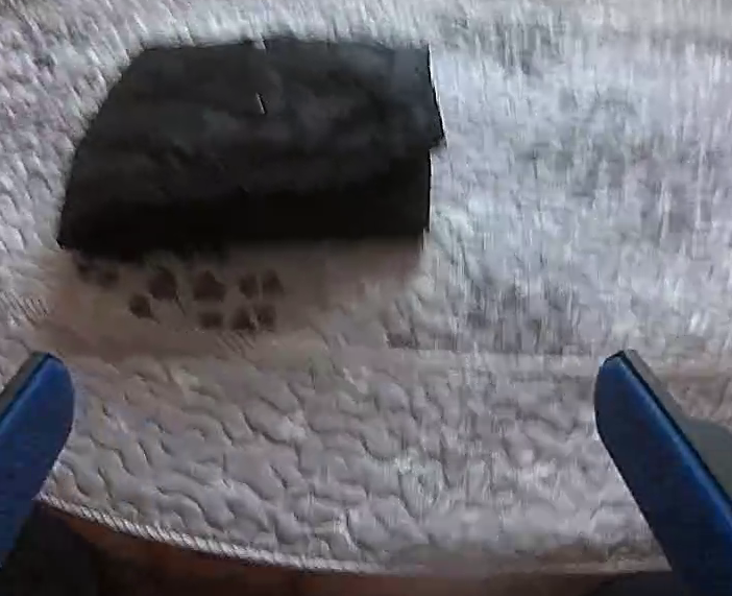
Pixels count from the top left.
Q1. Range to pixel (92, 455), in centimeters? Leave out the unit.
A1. 43.7

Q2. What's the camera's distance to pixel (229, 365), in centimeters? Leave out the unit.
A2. 47.6

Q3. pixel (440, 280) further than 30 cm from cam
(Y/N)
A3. Y

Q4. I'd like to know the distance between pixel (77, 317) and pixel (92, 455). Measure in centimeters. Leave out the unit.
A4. 12.5

